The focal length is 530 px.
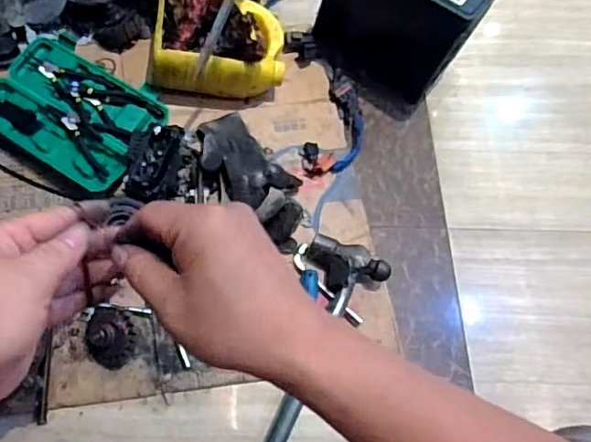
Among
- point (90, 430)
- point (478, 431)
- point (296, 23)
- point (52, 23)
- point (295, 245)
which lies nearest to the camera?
point (478, 431)

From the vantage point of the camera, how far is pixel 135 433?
2.324 ft

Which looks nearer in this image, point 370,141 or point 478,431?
point 478,431

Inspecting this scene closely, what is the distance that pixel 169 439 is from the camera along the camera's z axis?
716 mm

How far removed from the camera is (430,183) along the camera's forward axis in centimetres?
96.4

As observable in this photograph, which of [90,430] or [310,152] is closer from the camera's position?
[90,430]

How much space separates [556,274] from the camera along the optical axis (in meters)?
0.934

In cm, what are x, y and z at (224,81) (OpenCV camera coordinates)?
(-12.4, -23.1, 89.4)

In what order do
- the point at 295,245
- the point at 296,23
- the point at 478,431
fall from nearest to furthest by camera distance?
the point at 478,431 → the point at 295,245 → the point at 296,23

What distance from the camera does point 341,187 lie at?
36.30 inches

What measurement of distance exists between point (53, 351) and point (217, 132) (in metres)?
0.430

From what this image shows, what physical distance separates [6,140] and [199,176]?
0.340 metres

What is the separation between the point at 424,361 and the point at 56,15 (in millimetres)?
860

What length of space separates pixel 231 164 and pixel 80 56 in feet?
1.166

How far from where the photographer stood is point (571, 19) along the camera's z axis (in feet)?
3.892

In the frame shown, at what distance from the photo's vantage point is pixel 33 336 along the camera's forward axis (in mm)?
249

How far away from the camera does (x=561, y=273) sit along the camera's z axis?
93.4 centimetres

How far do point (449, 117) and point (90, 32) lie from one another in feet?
2.154

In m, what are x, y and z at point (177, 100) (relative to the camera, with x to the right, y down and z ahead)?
(-0.210, -0.209, 0.914)

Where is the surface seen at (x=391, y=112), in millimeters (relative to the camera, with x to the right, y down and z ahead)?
(153, -187, 999)

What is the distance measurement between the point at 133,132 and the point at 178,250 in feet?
2.090

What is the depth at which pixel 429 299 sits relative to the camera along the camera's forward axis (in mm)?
887
